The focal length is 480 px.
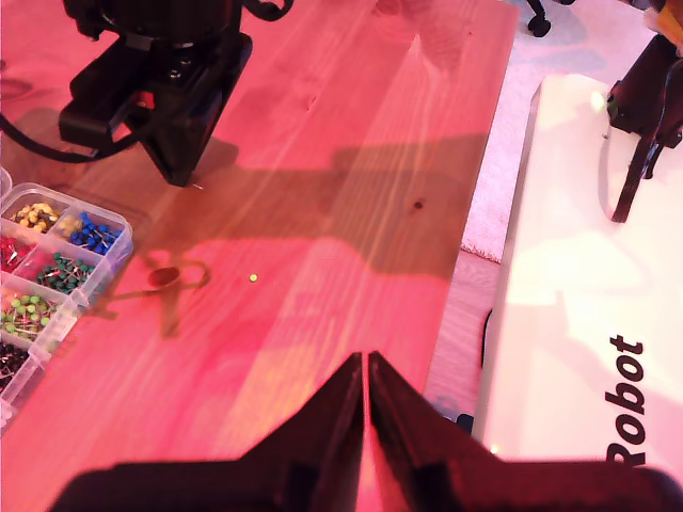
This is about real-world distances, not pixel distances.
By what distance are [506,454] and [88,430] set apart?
189 millimetres

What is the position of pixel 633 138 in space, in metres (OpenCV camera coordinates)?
(0.222, -0.096, 0.378)

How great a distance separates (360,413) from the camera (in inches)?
4.44

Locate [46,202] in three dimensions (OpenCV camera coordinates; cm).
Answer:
(-15.9, -3.1, 25.5)

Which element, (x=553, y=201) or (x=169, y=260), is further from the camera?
(x=553, y=201)

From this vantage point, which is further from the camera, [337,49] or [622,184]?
[337,49]

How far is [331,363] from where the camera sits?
25.0 cm

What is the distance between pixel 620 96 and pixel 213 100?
0.32 m

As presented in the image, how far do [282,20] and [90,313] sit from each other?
290 mm

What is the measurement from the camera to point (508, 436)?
0.764ft

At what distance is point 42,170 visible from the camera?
279mm

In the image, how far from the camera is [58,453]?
0.669 ft

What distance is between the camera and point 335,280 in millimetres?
278

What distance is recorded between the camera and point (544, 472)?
5.5cm

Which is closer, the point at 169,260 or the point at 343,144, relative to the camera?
the point at 169,260

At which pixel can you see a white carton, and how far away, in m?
(577,321), 0.276 m

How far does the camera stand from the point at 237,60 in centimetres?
25.1

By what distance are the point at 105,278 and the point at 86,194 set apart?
0.209 feet
